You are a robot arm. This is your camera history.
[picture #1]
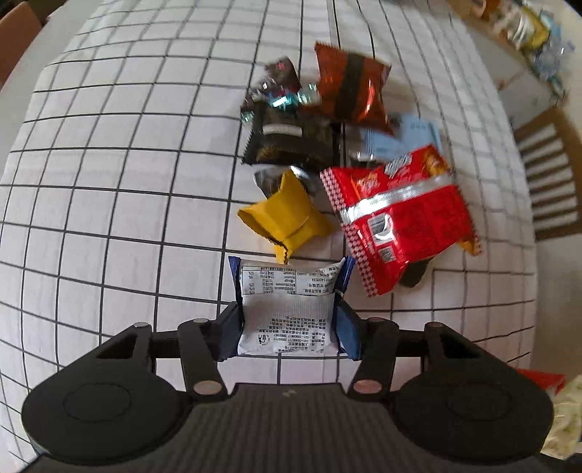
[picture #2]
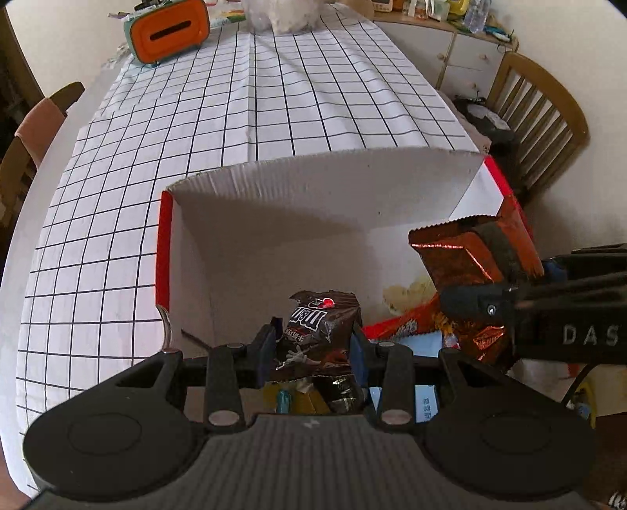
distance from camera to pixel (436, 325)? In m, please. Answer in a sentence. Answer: The depth is 0.185 m.
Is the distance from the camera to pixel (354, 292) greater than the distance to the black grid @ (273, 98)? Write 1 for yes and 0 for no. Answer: 0
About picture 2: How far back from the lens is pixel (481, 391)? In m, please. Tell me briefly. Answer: 0.063 m, roughly.
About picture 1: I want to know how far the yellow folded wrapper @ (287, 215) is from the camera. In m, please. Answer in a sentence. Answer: That's 0.185 m.
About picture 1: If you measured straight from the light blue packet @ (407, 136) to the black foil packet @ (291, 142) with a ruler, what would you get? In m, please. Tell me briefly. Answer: Just about 0.124 m.
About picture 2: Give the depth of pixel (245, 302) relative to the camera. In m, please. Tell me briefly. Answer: Looks like 0.268 m.
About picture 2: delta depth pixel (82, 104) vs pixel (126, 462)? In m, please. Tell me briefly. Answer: Just about 0.423 m.
